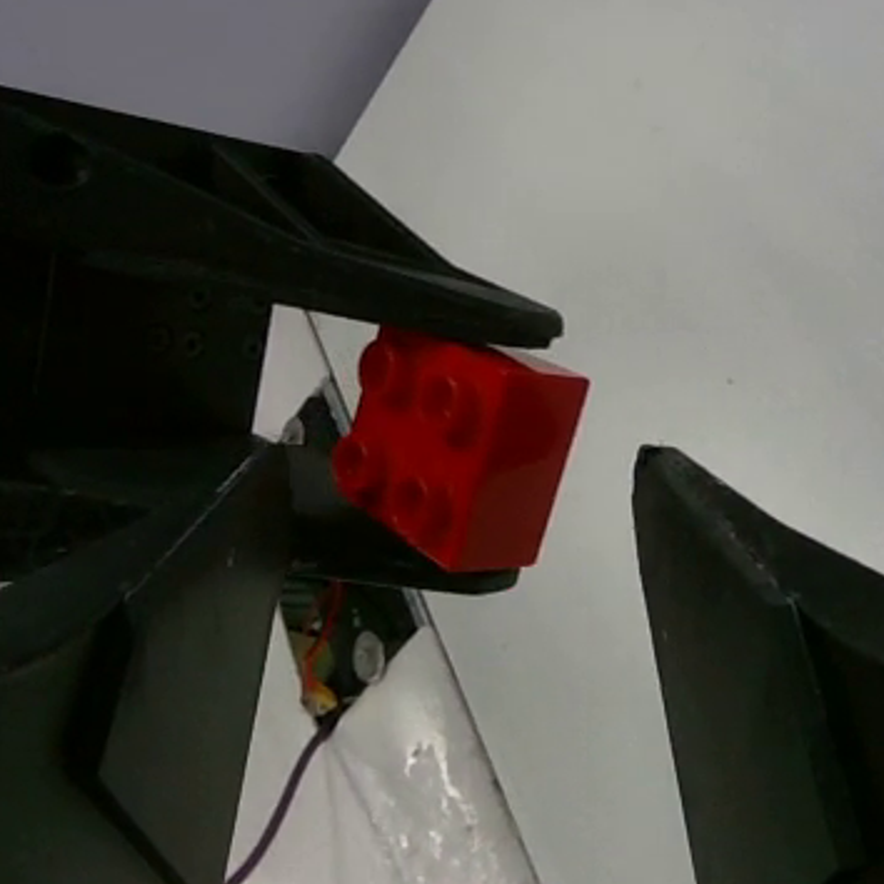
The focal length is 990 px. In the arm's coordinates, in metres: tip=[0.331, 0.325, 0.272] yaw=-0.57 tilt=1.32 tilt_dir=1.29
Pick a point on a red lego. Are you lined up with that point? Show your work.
Red lego: pixel (453, 453)
Going straight down, the gripper lands at: (458, 460)
Gap right in the image ≈ 0.004 m
Gap up in the image ≈ 0.000 m
Image right, in the arm's axes = (cos(yaw), sin(yaw)) = (cos(-0.57), sin(-0.57)) = (0.842, -0.540)
Image up, in the arm's axes = (-sin(yaw), cos(yaw)) = (0.540, 0.842)
Move = gap right * image right + gap up * image up = 0.004 * (0.842, -0.540) + 0.000 * (0.540, 0.842) = (0.003, -0.002) m
Target = tip + move = (0.331, 0.325) + (0.003, -0.002) = (0.334, 0.323) m
Distance to move = sqrt(0.003^2 + (-0.002)^2) = 0.004 m
Lined up (within 0.02 m)? 0.004 < 0.02, so yes
